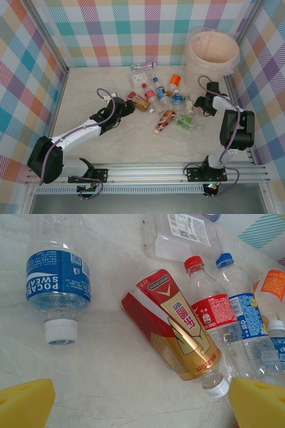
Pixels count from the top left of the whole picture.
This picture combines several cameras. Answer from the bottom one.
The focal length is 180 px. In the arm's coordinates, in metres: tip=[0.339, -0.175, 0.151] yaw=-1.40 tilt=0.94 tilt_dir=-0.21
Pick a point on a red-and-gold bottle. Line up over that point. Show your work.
Red-and-gold bottle: pixel (178, 330)
Going straight down, the gripper lands at: (89, 391)
Error right in the image ≈ 0.081 m
Error up in the image ≈ 0.065 m
Image right, in the arm's axes = (cos(yaw), sin(yaw)) = (cos(-1.40), sin(-1.40)) = (0.170, -0.985)
Image up, in the arm's axes = (-sin(yaw), cos(yaw)) = (0.985, 0.170)
Move = error right * image right + error up * image up = 0.081 * (0.170, -0.985) + 0.065 * (0.985, 0.170) = (0.078, -0.069) m
New position = tip + move = (0.339, -0.175) + (0.078, -0.069) = (0.417, -0.244) m
Length of the move = sqrt(0.078^2 + (-0.069)^2) = 0.104 m
Lined up to begin with (within 0.02 m)? 0.104 >= 0.02, so no
